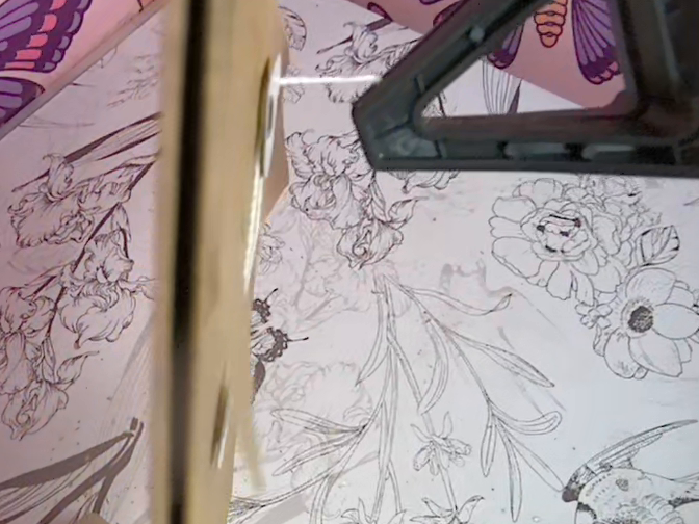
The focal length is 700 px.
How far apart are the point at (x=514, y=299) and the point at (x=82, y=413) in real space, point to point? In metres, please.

Roughly 0.328m

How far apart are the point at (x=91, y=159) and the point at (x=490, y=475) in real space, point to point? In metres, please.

Roughly 0.396m

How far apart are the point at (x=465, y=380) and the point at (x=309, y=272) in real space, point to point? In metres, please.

Roughly 0.134m

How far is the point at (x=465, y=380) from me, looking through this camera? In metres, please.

Roughly 0.525m

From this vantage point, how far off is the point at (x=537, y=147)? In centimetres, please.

Roughly 17.3cm

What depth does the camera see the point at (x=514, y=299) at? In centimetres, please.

Roughly 57.0cm

